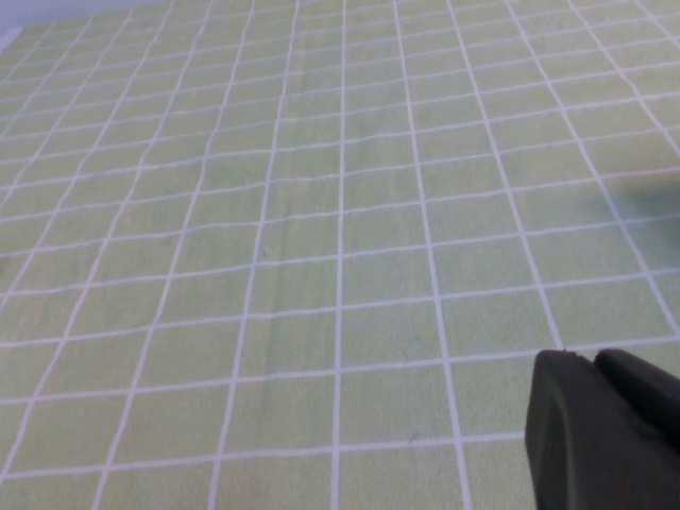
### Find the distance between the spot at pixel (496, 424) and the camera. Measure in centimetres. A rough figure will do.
That's 25 cm.

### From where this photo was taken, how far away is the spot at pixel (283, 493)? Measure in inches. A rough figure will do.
Depth: 10 in.

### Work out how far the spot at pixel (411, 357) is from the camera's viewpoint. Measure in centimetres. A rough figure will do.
Maybe 28 cm.

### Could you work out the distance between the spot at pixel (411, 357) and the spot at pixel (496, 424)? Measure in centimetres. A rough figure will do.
It's about 5 cm.

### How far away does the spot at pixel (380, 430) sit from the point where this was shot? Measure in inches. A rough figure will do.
It's about 10 in away.

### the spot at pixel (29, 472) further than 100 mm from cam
Yes.

